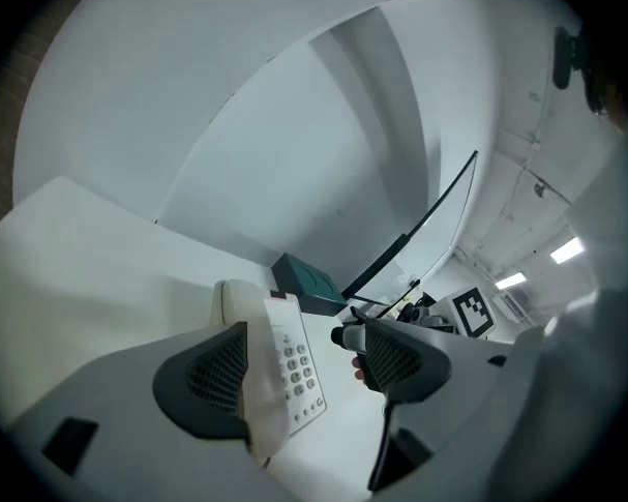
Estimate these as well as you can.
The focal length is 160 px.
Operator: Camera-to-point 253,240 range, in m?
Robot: 0.546 m
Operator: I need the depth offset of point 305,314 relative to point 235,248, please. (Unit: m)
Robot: -0.132 m
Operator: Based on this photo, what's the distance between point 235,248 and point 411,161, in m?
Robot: 0.796 m
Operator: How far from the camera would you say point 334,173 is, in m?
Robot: 0.523 m
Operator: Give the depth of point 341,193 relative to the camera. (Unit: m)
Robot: 0.592 m
